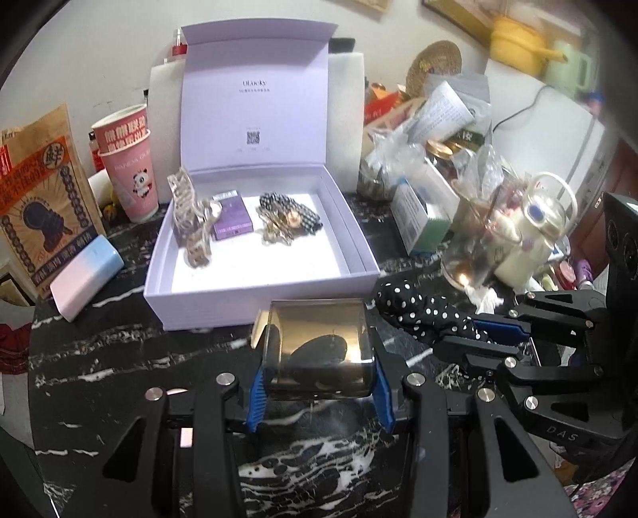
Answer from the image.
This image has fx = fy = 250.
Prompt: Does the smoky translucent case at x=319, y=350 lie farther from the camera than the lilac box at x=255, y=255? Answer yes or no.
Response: no

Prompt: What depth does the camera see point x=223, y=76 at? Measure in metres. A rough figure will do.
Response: Estimated at 0.26 m.

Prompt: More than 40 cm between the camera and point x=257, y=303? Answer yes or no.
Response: no

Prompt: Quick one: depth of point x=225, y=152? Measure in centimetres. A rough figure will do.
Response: The depth is 32 cm.

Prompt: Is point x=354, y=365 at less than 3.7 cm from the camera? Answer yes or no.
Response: no

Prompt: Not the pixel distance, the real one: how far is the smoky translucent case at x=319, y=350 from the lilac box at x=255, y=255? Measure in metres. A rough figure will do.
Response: About 0.23 m, straight-line.

